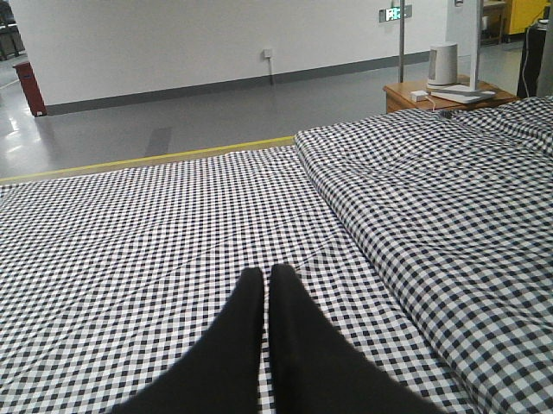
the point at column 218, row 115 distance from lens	3896mm
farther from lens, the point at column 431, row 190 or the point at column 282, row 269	the point at column 431, row 190
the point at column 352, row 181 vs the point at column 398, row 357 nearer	the point at column 398, row 357
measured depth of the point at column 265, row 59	4655mm
